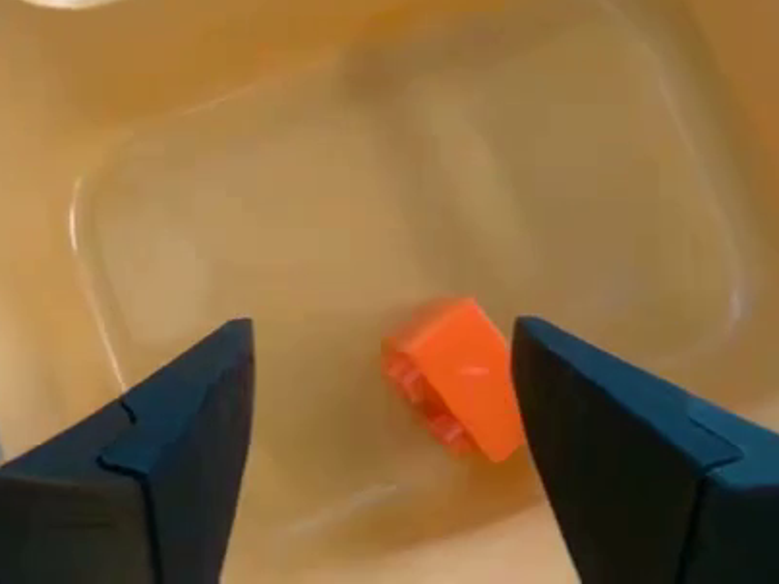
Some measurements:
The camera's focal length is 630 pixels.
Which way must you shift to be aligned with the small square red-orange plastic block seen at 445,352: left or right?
right

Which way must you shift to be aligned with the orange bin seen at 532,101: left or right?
right

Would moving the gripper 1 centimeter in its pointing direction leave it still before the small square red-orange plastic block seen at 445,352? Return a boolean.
true

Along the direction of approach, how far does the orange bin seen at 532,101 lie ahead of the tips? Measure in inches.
approximately 3.6 inches

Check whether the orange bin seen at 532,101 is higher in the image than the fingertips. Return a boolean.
true

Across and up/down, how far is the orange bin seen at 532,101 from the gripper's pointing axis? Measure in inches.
right: 1.9 inches; up: 1.1 inches

